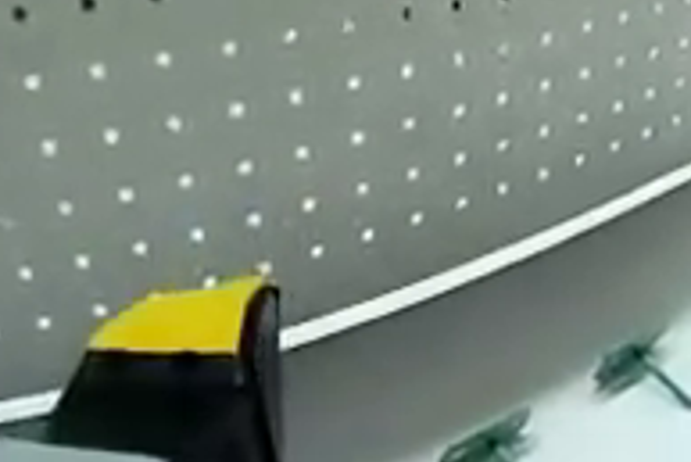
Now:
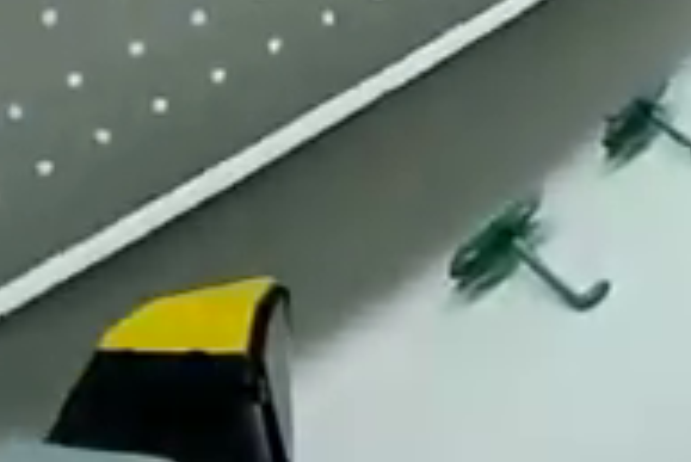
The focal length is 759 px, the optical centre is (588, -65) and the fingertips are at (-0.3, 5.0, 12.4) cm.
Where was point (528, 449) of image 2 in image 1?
out of view
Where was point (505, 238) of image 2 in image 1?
[491, 446]
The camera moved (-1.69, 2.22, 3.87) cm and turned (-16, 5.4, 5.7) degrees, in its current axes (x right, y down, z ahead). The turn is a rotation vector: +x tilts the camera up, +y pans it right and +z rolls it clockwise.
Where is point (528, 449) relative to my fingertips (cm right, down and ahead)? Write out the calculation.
Match in image 1: out of view, so can't triangulate
Depth by eye: about 18.4 cm
Right of the camera: about -1.8 cm
Down from the camera: about 15.0 cm
From the fingertips = (right, down, depth) - fingertips = (-1.8, 15.0, 18.4) - (-0.3, 5.0, 12.4) = (-1.5, 10.0, 6.0) cm
Between the fingers? no
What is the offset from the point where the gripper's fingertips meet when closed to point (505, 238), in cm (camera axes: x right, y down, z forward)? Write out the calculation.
Match in image 1: (491, 446)
Lens distortion: too large to triangulate
Depth by eye: about 24.6 cm
Right of the camera: about -2.8 cm
Down from the camera: about 10.5 cm
From the fingertips = (right, down, depth) - fingertips = (-2.8, 10.5, 24.6) - (-0.3, 5.0, 12.4) = (-2.5, 5.5, 12.2) cm
Between the fingers? no
